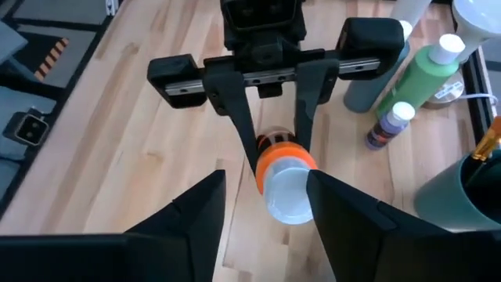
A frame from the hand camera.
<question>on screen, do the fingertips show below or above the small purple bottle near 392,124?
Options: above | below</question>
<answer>below</answer>
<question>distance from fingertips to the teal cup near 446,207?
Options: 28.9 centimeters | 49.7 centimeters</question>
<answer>28.9 centimeters</answer>
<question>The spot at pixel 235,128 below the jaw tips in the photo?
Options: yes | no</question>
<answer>no</answer>
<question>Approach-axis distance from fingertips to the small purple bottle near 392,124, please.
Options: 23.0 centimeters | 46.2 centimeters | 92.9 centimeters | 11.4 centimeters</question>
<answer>23.0 centimeters</answer>
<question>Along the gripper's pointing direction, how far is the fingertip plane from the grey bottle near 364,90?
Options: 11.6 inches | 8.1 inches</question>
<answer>11.6 inches</answer>
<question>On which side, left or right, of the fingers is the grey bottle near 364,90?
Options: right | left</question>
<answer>right</answer>
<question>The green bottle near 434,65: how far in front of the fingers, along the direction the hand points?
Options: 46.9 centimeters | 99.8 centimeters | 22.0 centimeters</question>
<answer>22.0 centimeters</answer>
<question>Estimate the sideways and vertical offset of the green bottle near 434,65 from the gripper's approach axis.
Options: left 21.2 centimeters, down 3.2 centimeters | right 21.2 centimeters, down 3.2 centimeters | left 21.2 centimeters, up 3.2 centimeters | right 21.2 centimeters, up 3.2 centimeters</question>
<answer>right 21.2 centimeters, up 3.2 centimeters</answer>
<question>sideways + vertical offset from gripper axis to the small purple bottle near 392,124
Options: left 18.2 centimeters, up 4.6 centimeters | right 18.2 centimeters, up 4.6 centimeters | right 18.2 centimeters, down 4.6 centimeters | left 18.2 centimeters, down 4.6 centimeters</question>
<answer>right 18.2 centimeters, down 4.6 centimeters</answer>
